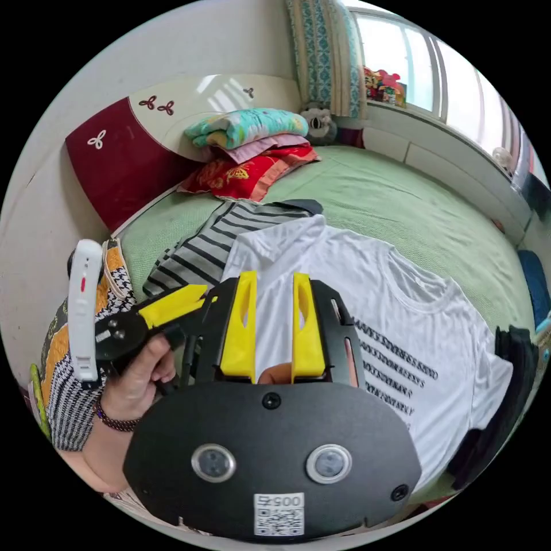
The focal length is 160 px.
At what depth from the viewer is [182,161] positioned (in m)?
0.518

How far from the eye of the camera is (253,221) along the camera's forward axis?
33.7 cm

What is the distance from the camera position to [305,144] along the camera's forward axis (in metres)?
0.633

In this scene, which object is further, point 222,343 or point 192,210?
point 192,210

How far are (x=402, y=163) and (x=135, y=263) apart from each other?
159.3cm

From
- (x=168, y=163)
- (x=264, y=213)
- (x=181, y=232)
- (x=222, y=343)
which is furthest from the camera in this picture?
(x=168, y=163)

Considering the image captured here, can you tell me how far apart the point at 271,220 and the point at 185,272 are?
209mm

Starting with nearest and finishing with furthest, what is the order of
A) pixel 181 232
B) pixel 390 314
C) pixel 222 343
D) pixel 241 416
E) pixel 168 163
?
pixel 241 416, pixel 222 343, pixel 390 314, pixel 181 232, pixel 168 163

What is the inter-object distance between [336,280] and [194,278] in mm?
262

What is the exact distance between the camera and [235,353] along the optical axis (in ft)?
0.214

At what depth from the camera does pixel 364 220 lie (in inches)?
14.87

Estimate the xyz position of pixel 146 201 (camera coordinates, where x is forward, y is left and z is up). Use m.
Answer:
(0.495, 0.551, 0.326)

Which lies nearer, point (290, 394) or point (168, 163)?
point (290, 394)

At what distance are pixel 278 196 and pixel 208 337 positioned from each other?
1.696 feet

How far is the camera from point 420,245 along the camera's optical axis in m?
0.315

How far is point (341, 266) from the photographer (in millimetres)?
299

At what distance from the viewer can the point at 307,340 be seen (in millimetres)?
71

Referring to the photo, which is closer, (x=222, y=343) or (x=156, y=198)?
(x=222, y=343)

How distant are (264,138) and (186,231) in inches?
18.64

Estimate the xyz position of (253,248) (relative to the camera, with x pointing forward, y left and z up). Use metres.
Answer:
(0.285, 0.044, 0.054)

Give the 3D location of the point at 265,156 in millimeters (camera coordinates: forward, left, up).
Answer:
(520, 48, 475)

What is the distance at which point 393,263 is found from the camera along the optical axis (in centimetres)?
29.3

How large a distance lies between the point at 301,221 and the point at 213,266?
0.187m
